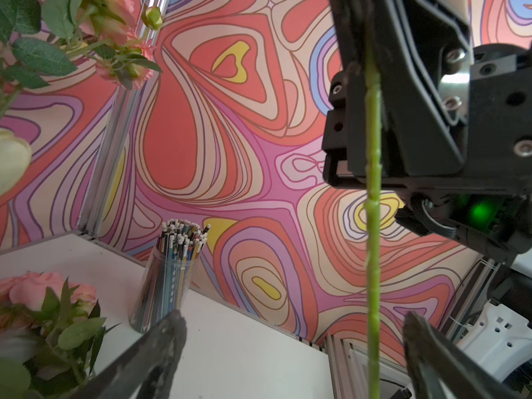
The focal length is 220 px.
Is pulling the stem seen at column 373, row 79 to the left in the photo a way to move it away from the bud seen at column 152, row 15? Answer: No
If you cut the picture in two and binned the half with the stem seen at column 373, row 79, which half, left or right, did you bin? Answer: Right
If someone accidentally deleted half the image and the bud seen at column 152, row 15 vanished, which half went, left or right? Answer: Left
